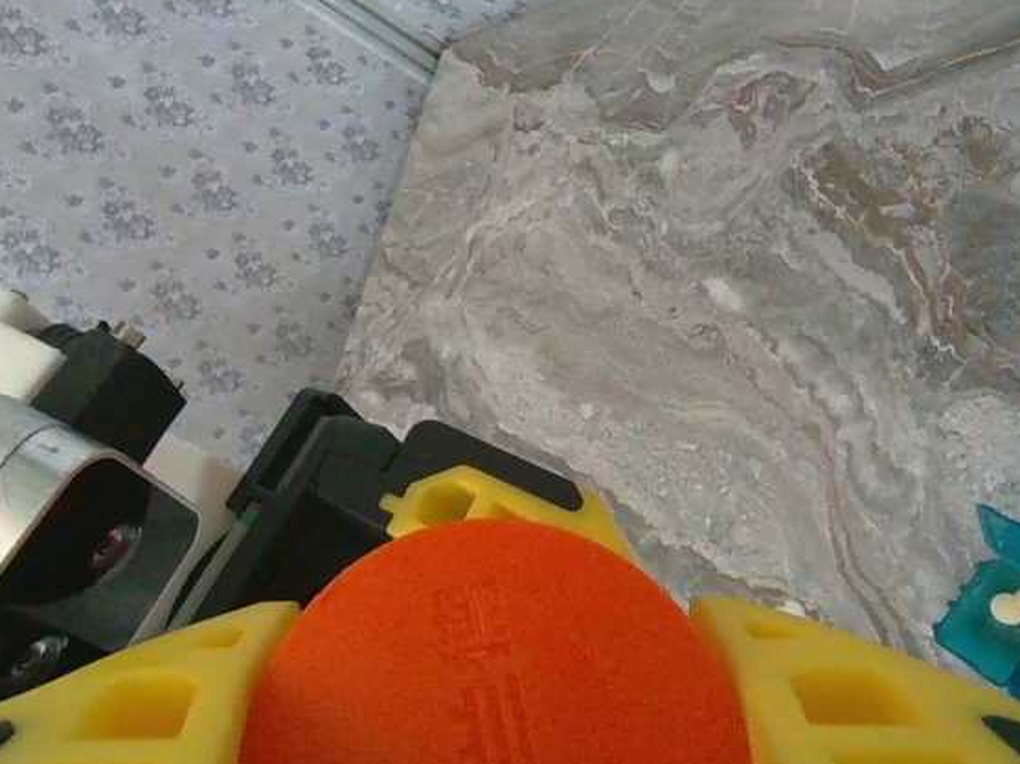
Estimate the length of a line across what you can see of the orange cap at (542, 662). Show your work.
Actual size: about 4.5 cm
Edge pixels: (269, 662), (717, 662)
Size in the image = 717 - 269 = 448 px
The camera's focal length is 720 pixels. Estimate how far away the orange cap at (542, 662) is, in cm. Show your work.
Depth = focal length * actual size / size in the image = 720 * 4.5 / 448 = 7.2 cm
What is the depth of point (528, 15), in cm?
66.2
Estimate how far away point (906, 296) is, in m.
0.333
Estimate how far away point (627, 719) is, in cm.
6.8
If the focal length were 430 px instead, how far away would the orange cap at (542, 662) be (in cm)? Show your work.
Depth = focal length * actual size / size in the image = 430 * 4.5 / 448 = 4.3 cm
